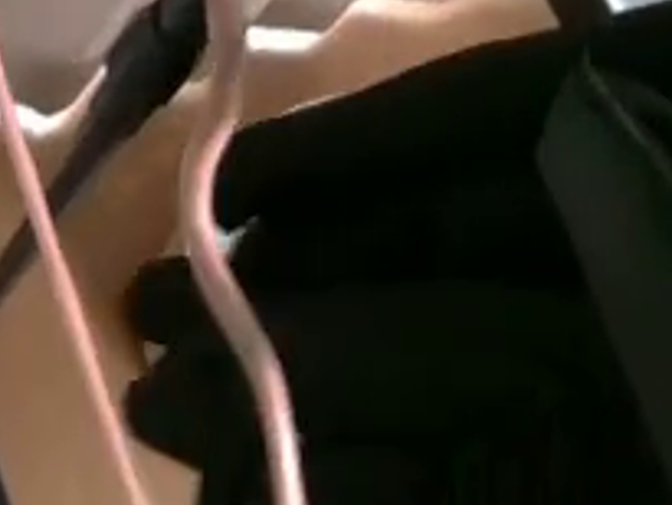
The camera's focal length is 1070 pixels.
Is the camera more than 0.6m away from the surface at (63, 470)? yes
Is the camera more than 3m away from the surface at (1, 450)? no
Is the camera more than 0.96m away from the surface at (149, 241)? yes
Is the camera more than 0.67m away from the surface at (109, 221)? yes
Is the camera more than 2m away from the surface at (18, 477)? no
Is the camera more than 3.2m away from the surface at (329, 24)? no
